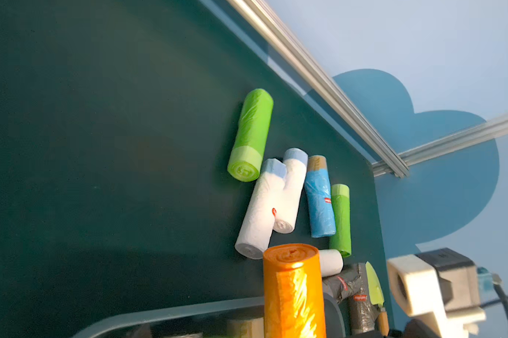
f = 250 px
If I wanted my jaws lined up with the blue roll seen at [318, 187], how far would I slide sideways in cm?
Right: 7.8 centimeters.

Should the hand be moved left or right to match up with the green roll seen at [254, 123]?
Left.

Based on the hand-eye camera, up or down to aim at the orange roll seen at [295, 327]?
Down.

what depth is the green roll seen at [254, 123] at
I need it in cm.
35.7 centimeters.

Exercise: find the lateral displacement from the fingertips to the orange roll seen at [295, 327]. I need it in cm.
Right: 1.2 centimeters.

